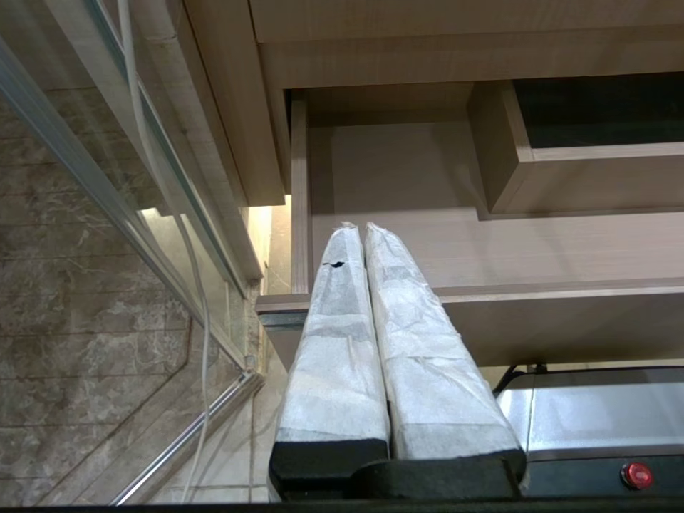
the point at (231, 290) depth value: 72 cm
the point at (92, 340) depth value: 76 cm
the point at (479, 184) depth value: 66 cm
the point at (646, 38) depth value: 49 cm
